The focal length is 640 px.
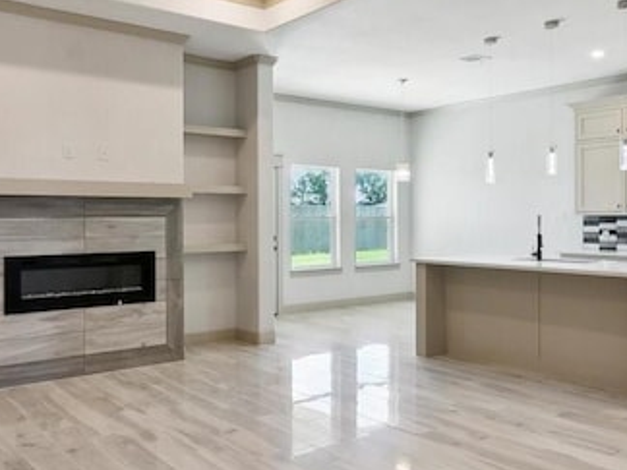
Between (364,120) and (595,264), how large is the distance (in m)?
5.23

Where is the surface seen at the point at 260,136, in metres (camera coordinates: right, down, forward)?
(-0.55, -1.03, 6.56)

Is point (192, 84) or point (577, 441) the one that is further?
point (192, 84)

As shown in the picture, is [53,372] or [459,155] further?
[459,155]

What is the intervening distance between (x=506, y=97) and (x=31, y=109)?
251 inches

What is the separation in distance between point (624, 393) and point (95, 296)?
4.22 m

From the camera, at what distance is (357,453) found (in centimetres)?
357

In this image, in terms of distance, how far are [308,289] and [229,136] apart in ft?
10.0

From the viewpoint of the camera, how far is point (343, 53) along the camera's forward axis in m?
6.54

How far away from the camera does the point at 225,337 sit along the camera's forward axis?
6.77m

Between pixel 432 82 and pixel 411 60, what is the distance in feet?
3.95

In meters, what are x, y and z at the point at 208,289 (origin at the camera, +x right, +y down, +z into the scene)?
(-1.10, 0.56, 6.66)

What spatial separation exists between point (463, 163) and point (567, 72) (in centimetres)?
235

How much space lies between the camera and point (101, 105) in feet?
17.8

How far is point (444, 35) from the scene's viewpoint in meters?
5.93

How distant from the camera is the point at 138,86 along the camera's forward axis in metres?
5.63

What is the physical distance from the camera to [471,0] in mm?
4939

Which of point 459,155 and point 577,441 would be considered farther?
point 459,155

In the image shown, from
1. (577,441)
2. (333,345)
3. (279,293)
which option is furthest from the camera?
(279,293)

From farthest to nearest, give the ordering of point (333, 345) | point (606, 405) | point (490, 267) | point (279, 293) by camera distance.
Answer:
point (279, 293)
point (333, 345)
point (490, 267)
point (606, 405)

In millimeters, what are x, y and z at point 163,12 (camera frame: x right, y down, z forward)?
(-1223, -1816, 5123)

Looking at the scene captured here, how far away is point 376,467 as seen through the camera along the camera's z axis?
11.1 feet

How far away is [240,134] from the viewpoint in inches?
259
